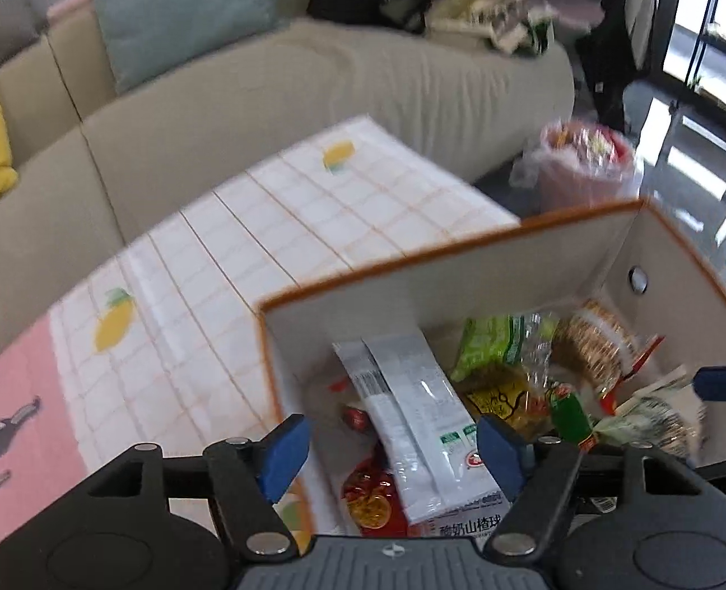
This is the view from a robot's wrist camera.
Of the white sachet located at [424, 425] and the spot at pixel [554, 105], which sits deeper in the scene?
spot at pixel [554, 105]
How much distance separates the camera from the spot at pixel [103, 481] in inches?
2.8
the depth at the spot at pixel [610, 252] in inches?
11.8
